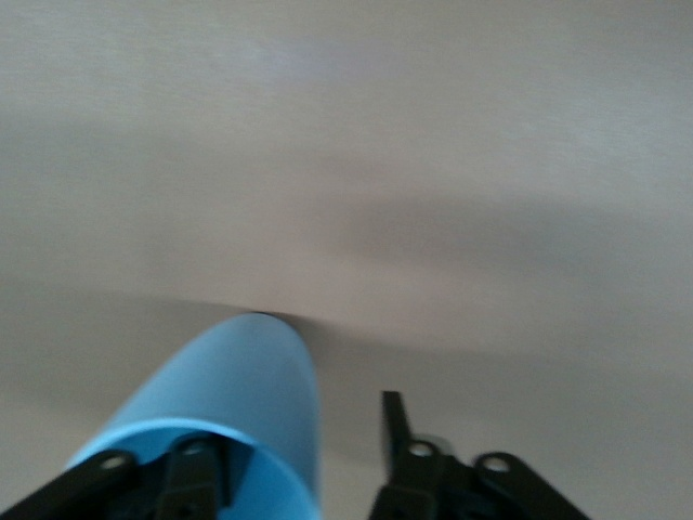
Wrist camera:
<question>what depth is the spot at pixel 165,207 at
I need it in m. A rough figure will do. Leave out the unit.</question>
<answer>0.20</answer>
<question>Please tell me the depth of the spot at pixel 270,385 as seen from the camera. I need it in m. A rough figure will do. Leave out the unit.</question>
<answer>0.14</answer>
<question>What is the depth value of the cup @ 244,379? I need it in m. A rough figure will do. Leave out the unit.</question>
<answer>0.14</answer>
